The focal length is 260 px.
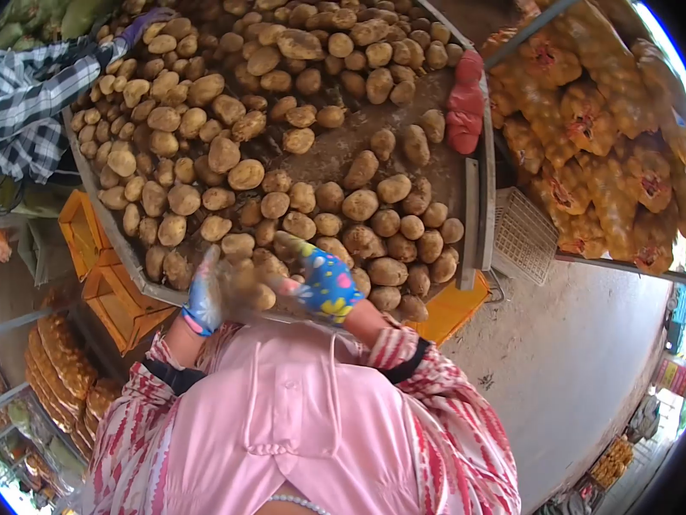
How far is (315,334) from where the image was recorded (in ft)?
1.267

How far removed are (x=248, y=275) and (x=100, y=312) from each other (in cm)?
84.6

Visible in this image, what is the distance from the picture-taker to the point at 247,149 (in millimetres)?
486

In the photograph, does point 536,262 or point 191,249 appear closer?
point 191,249

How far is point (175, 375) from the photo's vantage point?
29.8 cm

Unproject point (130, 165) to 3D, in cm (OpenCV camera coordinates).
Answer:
(-43.2, -18.9, 38.3)

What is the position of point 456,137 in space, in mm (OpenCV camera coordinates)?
(256, -264, 504)

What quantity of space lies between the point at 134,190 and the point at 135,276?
0.182 metres

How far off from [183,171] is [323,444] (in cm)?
50.8

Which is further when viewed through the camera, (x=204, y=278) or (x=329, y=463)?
(x=204, y=278)

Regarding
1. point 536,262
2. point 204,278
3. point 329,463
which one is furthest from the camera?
point 536,262

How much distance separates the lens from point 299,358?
1.090ft

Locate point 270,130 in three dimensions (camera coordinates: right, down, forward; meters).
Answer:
(-0.148, -0.262, 0.485)

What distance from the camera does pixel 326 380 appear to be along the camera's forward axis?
25.6 cm

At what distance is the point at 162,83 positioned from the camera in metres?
0.361

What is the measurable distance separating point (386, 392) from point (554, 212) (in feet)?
5.485

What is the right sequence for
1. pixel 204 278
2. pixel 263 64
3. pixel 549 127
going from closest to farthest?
pixel 204 278 < pixel 263 64 < pixel 549 127

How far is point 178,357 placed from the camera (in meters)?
0.325

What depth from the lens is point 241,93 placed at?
1.483 ft

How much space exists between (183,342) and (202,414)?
18.3 centimetres

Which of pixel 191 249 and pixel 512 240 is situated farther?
pixel 512 240

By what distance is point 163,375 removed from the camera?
0.288 m

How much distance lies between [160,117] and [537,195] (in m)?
1.857
